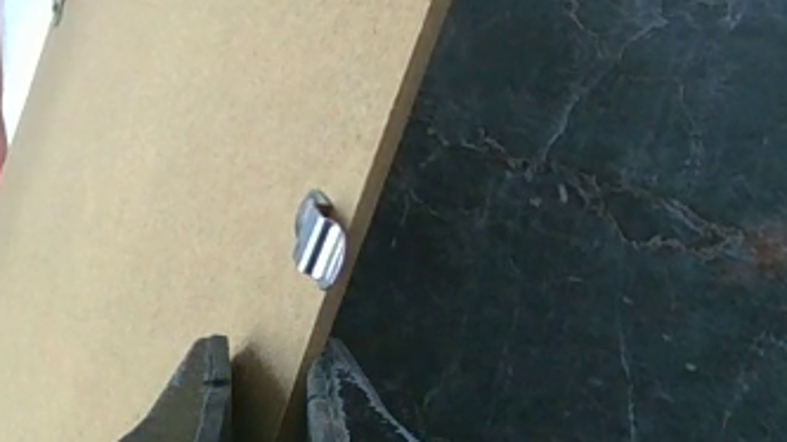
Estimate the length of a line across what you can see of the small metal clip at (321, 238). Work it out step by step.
Actual size ≈ 1.2 cm
Edges: (318, 284), (324, 197)
Size in the image = √((324 − 318)² + (284 − 197)²) = 87 px
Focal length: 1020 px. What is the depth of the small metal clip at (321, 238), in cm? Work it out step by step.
Distance = focal length × actual size / size in the image = 1020 × 1.2 / 87 = 14.1 cm
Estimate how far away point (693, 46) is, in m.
0.211
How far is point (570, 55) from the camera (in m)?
0.236
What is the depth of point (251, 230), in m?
0.158
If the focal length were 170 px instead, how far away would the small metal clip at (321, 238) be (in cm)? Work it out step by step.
Distance = focal length × actual size / size in the image = 170 × 1.2 / 87 = 2.3 cm
